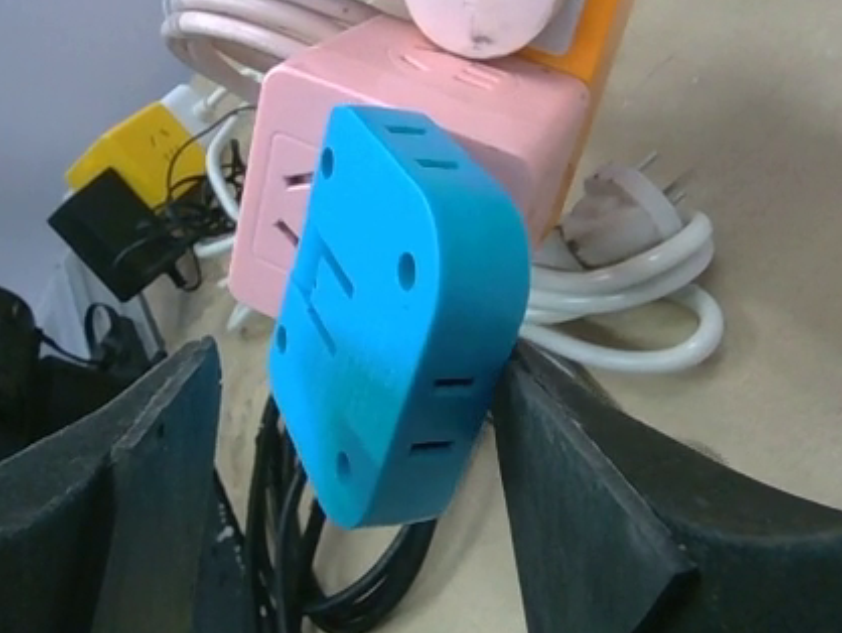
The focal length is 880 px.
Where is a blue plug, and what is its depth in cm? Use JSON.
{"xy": [405, 289], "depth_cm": 13.0}
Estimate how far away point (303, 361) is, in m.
0.162
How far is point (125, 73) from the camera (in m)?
0.742
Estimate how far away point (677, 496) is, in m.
0.077
